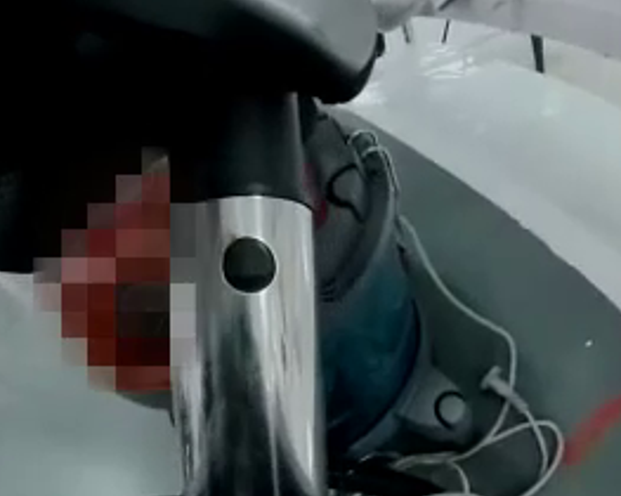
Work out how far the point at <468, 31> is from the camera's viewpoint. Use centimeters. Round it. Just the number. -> 150
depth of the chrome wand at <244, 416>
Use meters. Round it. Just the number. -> 0.07
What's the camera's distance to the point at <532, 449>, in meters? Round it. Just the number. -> 0.36
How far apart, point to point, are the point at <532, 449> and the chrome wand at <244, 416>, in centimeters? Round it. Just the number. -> 45
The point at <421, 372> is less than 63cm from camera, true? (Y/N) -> Y
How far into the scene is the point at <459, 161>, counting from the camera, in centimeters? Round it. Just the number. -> 92
